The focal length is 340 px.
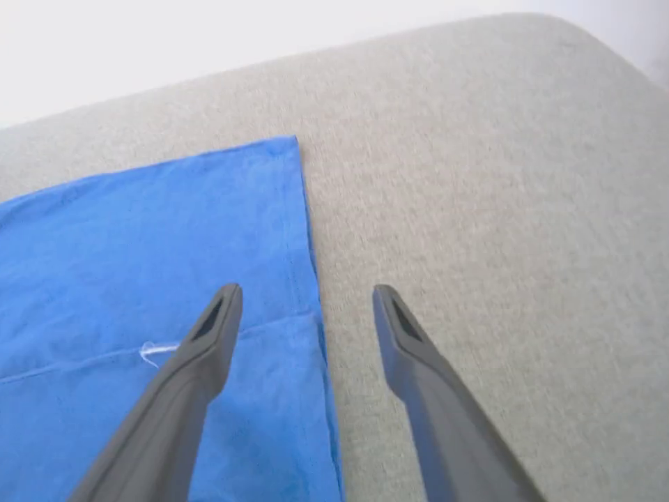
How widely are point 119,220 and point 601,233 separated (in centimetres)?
32.4

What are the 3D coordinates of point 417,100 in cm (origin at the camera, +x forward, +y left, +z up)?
(30.0, -7.1, 12.9)

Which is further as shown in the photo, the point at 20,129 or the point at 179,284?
the point at 20,129

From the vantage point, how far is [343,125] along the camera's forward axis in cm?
28.6

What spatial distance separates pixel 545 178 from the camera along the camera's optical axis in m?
0.243

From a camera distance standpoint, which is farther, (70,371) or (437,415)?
(70,371)

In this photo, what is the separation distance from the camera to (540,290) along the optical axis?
201 millimetres

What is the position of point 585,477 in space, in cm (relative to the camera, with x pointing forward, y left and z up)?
(16.2, -11.6, -10.5)

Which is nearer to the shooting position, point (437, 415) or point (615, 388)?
point (437, 415)

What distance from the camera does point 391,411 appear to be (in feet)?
0.577

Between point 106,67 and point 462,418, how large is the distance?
1.995 ft

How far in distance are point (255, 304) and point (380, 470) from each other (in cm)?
10.5

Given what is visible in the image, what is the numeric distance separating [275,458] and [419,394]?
11.3 centimetres

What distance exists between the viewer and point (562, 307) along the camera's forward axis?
0.643 ft

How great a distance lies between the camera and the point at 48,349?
0.190 meters

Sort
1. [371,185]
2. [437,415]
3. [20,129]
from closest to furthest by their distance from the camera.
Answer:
[437,415] → [371,185] → [20,129]

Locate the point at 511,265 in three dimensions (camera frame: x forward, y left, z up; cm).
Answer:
(20.8, -10.3, -0.9)

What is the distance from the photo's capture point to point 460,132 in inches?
10.71

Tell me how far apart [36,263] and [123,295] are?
8.7 cm

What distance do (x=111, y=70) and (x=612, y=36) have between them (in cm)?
79.9

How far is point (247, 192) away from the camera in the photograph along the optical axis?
243 mm

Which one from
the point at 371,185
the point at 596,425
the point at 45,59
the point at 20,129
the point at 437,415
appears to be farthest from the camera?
the point at 45,59

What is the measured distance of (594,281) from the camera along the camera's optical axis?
0.665ft
